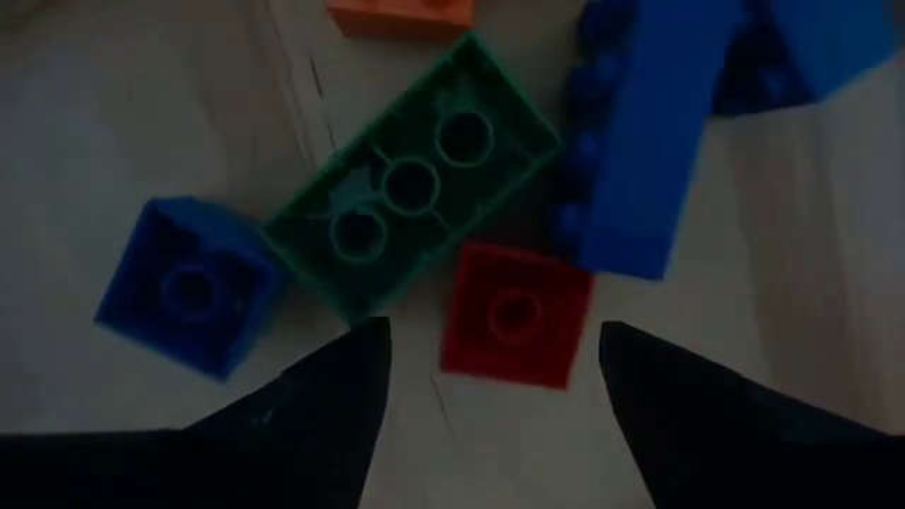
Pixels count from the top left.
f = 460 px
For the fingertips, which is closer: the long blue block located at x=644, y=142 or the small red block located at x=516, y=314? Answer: That would be the small red block.
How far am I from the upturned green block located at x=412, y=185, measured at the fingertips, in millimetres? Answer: Approximately 40 millimetres.
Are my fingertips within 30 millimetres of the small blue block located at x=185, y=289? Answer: No
